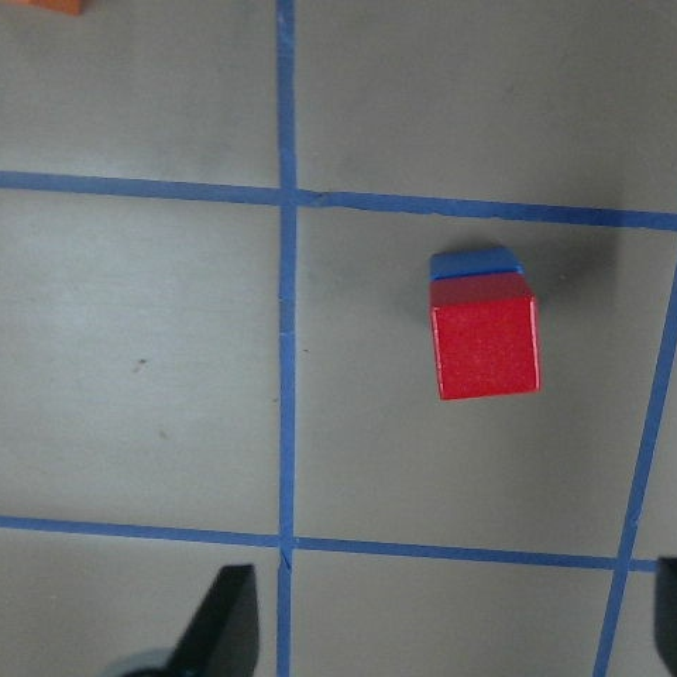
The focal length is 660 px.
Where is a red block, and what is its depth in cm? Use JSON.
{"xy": [483, 313], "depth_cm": 30.2}
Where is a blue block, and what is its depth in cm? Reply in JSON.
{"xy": [483, 261], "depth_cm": 36.5}
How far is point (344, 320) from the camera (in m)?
0.41
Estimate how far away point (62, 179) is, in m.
0.38
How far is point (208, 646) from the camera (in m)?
0.11
